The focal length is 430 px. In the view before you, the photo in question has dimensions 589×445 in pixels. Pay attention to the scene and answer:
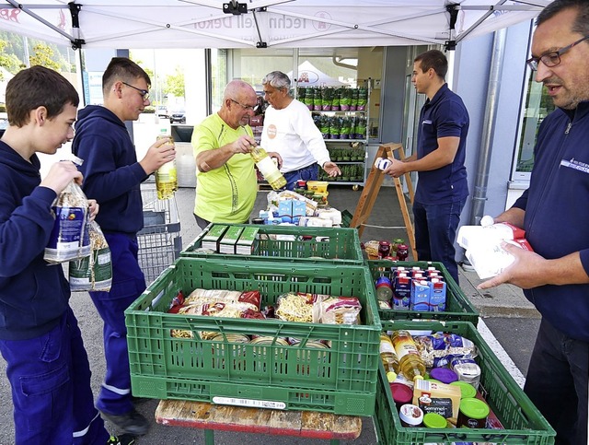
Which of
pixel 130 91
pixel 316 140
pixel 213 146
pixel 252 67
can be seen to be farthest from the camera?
pixel 252 67

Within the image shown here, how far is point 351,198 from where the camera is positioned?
9.05m

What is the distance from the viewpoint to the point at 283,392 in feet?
4.98

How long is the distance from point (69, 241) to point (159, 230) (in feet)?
7.59

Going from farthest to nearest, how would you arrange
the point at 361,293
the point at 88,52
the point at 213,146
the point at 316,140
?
the point at 88,52 > the point at 316,140 > the point at 213,146 > the point at 361,293

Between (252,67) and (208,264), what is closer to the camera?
(208,264)

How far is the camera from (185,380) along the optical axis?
154 cm

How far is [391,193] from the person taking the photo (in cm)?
967

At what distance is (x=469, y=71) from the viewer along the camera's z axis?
193 inches

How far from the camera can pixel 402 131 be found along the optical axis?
10539 millimetres

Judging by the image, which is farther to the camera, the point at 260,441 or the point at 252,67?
the point at 252,67

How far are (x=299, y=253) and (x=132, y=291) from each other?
104 centimetres

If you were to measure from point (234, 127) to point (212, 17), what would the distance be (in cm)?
194

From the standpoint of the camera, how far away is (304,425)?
152 cm

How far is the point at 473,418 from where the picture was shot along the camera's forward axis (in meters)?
1.58

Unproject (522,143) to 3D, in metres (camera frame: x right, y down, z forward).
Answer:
(2.76, -0.96, 5.22)

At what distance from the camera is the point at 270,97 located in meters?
4.71

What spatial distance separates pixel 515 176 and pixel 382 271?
10.5 ft

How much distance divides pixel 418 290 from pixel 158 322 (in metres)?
1.60

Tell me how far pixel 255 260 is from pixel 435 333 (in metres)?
0.99

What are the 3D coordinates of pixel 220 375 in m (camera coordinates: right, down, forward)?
(-0.27, 0.55, 1.55)

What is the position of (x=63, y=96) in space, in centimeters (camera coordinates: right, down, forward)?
(-95, -52, 177)
